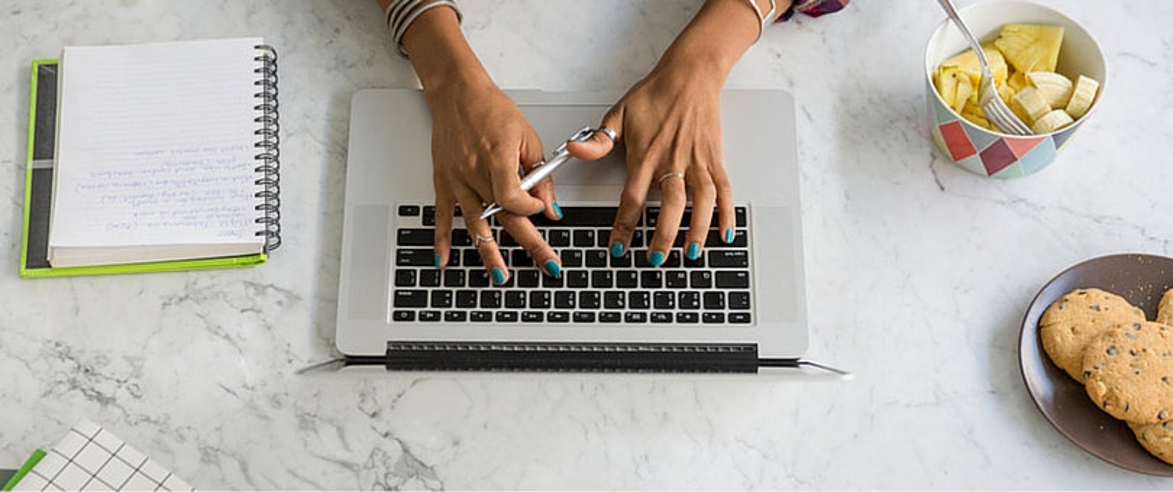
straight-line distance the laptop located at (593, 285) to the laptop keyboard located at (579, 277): 1.2cm
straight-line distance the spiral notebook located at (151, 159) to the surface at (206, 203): 5.9cm
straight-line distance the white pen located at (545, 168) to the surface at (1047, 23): 40.7cm
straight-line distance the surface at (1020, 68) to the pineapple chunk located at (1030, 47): 1.8cm
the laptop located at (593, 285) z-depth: 102.9cm
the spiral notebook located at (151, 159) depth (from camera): 107.0cm
